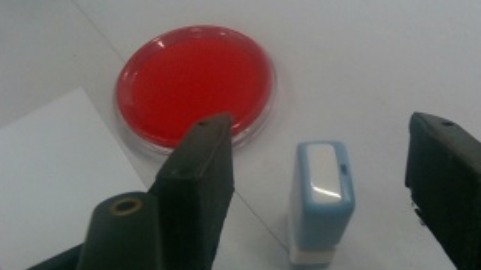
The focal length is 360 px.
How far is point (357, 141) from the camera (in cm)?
17.5
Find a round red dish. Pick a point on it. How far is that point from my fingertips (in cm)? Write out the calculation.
Where the fingertips would meet: pixel (317, 141), depth ≈ 11.2 cm
Round red dish: pixel (197, 75), depth ≈ 18.1 cm
Ahead = object depth - fingertip depth = 18.1 - 11.2 = 6.9 cm
Right of the fingertips ≈ -5.5 cm
Down from the fingertips ≈ -2.9 cm
Total distance = √(ahead² + right² + down²) = √(6.9² + (-5.5)² + (-2.9)²) = 9.3 cm
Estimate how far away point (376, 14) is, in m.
0.226
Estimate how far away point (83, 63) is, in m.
0.203
